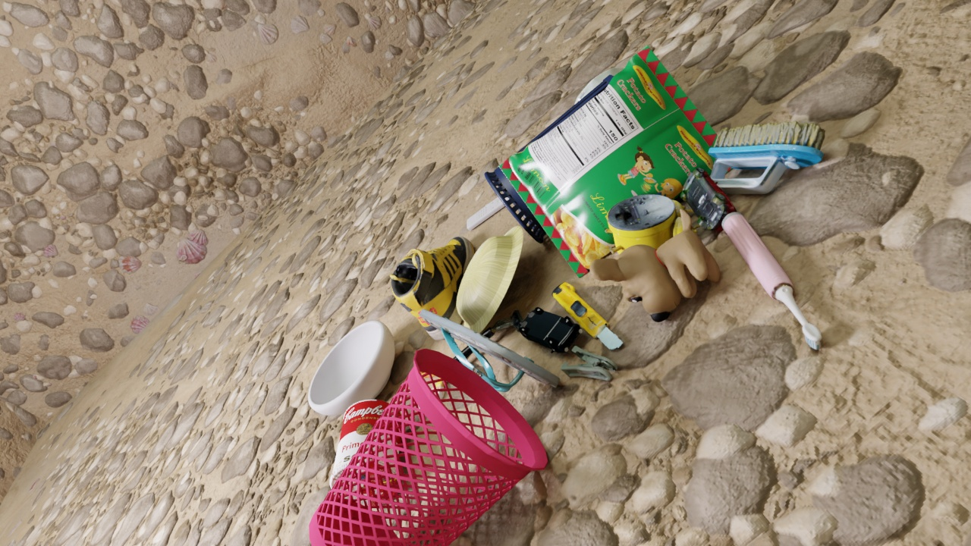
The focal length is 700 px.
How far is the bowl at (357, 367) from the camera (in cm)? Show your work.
Opposite edges: (387, 327), (316, 412)
True size across the line of sight: about 18.2 cm
Apparent size = sqrt((387 - 316)^2 + (412 - 327)^2) = 111 px
Distance = focal length * true size / apparent size = 700 * 18.2 / 111 = 114.8 cm
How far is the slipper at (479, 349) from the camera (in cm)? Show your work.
Opposite edges: (416, 313), (559, 385)
True size across the line of sight: about 20.7 cm
Apparent size = sqrt((559 - 416)^2 + (385 - 313)^2) = 160 px
Distance = focal length * true size / apparent size = 700 * 20.7 / 160 = 90.6 cm
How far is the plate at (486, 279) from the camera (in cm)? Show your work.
Opposite edges: (516, 226), (466, 327)
True size across the line of sight: about 16.8 cm
Apparent size = sqrt((516 - 466)^2 + (327 - 226)^2) = 113 px
Distance = focal length * true size / apparent size = 700 * 16.8 / 113 = 104.1 cm
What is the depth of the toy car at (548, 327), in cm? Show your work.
Opposite edges: (519, 321), (572, 346)
True size across the line of sight: about 7.4 cm
Apparent size = sqrt((572 - 519)^2 + (346 - 321)^2) = 59 px
Distance = focal length * true size / apparent size = 700 * 7.4 / 59 = 87.8 cm
